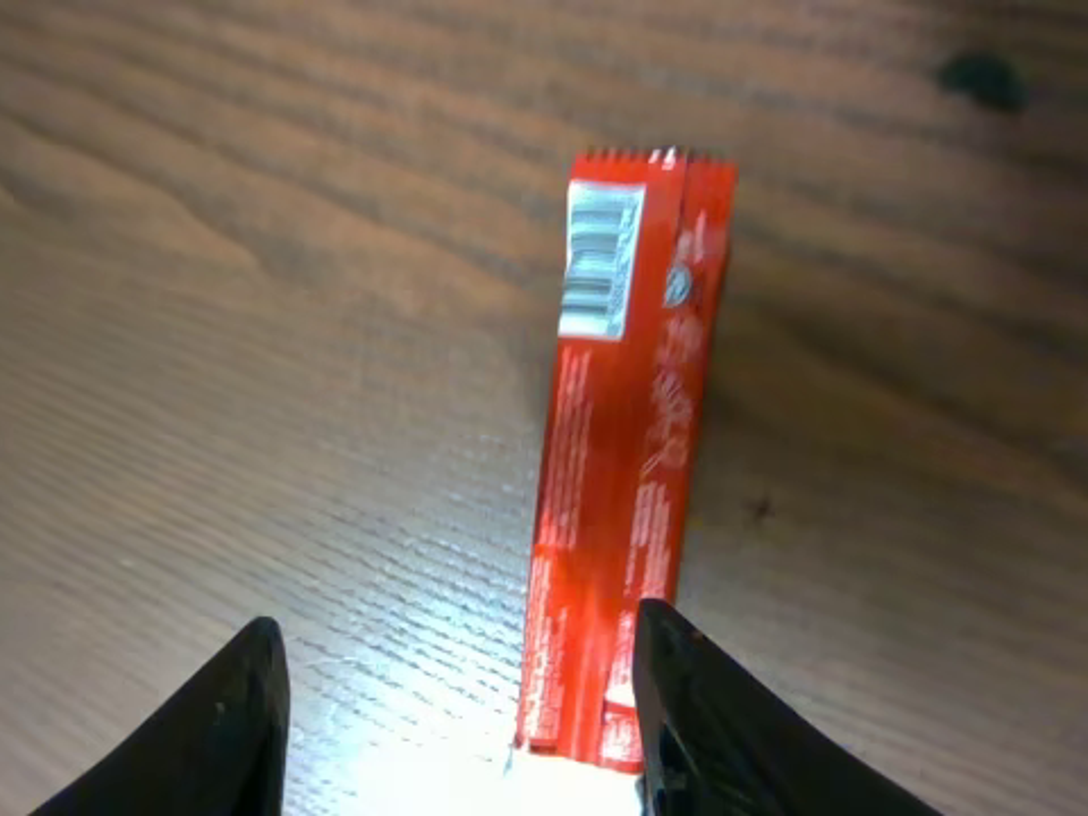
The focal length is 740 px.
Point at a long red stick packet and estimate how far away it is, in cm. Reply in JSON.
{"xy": [647, 193], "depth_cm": 15.1}
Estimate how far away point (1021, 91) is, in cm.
13.5
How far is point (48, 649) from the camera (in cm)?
20.0
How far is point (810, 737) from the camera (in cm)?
6.3
